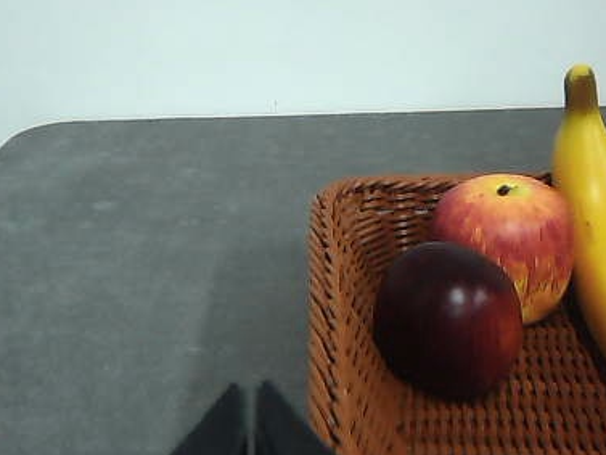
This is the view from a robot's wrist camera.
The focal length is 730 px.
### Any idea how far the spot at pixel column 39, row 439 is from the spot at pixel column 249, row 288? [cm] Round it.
15 centimeters.

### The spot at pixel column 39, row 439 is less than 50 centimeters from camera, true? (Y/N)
Y.

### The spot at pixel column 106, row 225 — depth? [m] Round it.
0.51 meters.

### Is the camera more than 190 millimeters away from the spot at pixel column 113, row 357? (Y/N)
Y.

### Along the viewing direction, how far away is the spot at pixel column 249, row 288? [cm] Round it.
43 centimeters.

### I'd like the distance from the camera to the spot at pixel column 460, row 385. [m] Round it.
0.32 meters.

